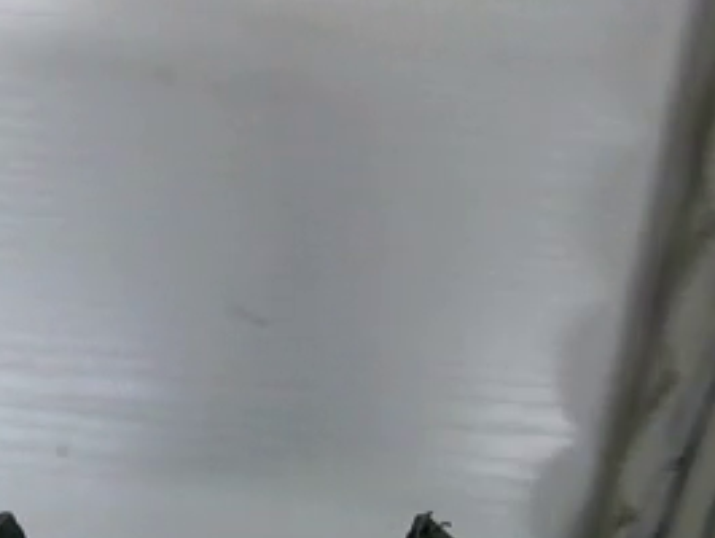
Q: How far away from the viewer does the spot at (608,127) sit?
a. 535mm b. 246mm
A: b.
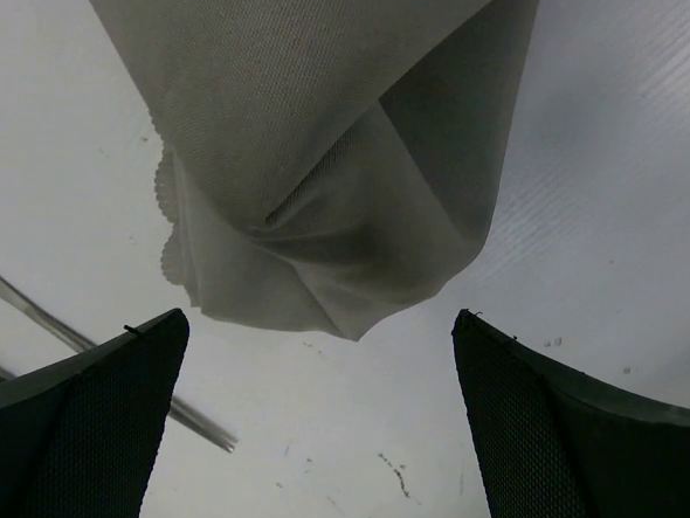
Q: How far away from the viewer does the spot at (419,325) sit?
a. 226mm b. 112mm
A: a.
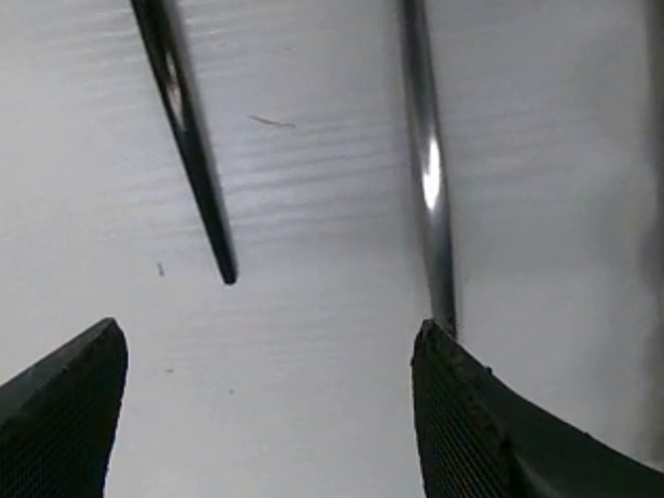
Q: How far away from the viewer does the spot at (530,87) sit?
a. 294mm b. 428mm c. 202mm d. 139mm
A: c.
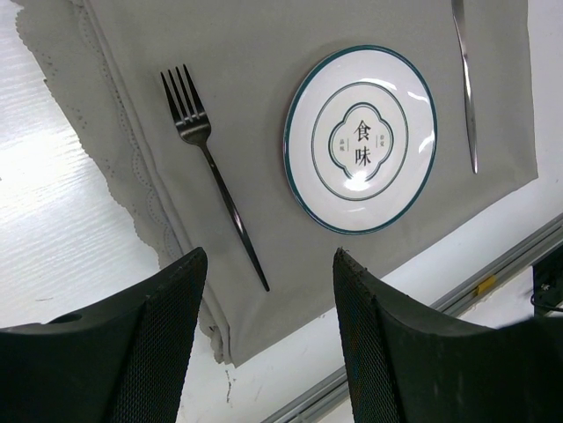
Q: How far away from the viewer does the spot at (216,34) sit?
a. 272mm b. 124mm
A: a.
